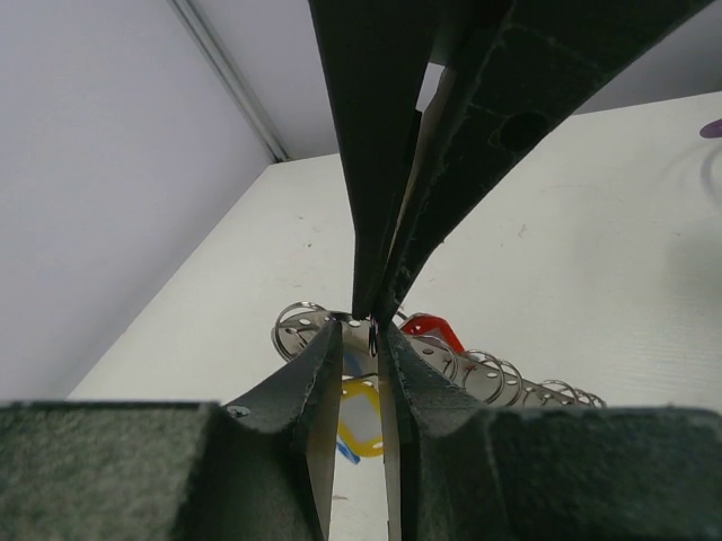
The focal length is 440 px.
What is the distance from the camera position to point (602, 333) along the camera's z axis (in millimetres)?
326

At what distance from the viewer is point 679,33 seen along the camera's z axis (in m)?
0.483

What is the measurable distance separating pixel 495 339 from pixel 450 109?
1.025 feet

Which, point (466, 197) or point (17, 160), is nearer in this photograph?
point (466, 197)

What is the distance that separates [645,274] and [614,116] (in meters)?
0.242

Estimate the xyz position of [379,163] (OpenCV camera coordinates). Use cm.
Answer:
(0.4, -2.3, 9.0)

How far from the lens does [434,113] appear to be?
8.4cm

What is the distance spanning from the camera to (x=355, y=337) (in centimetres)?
14.8

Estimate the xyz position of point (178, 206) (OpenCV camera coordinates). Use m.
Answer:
(-0.310, -0.116, 0.747)

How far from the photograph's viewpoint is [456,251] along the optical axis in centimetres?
45.5

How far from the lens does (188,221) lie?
2.500 feet

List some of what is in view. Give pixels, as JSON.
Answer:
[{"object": "small ring", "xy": [371, 329]}]

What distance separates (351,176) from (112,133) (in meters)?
0.704

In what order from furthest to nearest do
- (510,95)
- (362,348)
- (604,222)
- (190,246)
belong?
(190,246)
(604,222)
(362,348)
(510,95)

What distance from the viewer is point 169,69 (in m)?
0.728

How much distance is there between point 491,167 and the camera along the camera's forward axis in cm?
8.4

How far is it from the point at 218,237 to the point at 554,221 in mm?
521

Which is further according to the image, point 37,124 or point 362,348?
point 37,124
